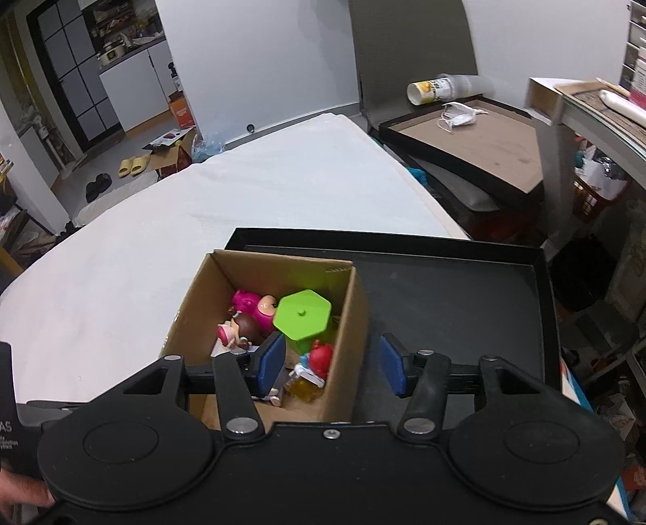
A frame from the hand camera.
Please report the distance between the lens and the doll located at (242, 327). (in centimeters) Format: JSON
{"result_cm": 28.1}
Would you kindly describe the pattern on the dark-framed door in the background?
It has a grid of dark lines dividing it into rectangular panels.
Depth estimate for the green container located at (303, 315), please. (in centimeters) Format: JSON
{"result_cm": 28.0}
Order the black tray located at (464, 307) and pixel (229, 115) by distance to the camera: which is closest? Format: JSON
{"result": "black tray located at (464, 307)"}
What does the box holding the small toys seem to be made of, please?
Brown cardboard
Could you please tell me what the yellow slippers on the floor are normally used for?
They are normally worn on the feet, usually for walking around indoors.
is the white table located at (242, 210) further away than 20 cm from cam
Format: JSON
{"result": true}
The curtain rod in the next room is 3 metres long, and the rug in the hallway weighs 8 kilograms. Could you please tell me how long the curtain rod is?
The curtain rod is 3 metres long.
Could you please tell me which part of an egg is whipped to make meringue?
The egg white
